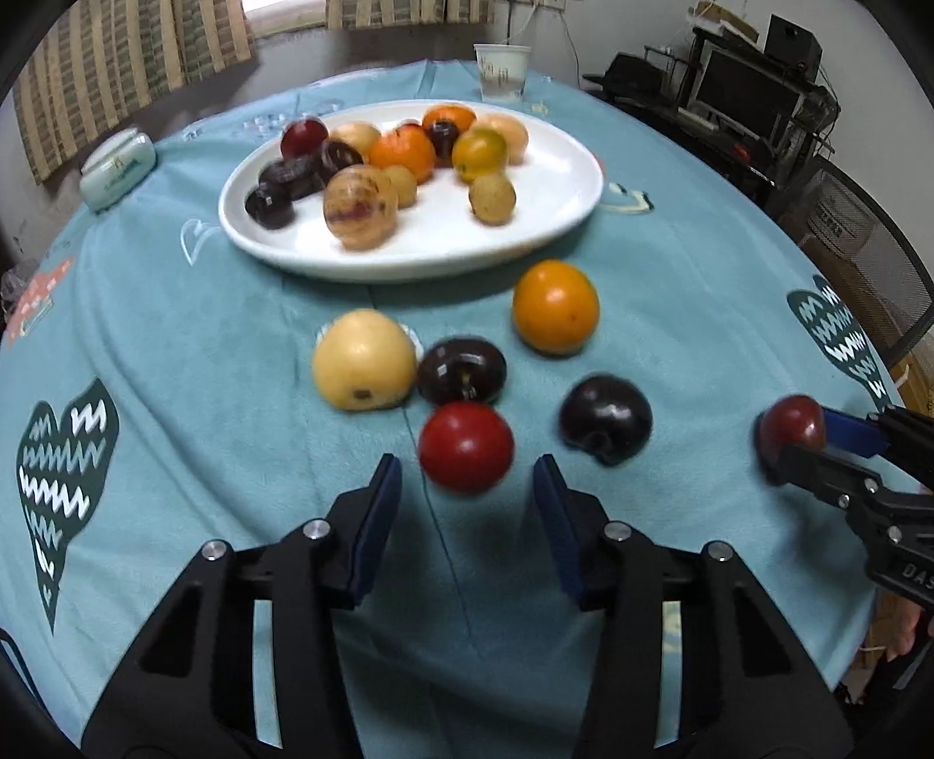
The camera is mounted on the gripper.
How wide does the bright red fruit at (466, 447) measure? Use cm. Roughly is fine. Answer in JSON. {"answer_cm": 3}
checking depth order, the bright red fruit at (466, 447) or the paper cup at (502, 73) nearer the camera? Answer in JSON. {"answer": "bright red fruit"}
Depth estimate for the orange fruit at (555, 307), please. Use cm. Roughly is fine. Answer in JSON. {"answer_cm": 13}
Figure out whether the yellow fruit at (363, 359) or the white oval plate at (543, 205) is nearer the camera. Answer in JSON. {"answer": "yellow fruit"}
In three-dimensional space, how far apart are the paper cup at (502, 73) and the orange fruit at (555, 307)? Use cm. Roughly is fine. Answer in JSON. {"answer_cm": 39}
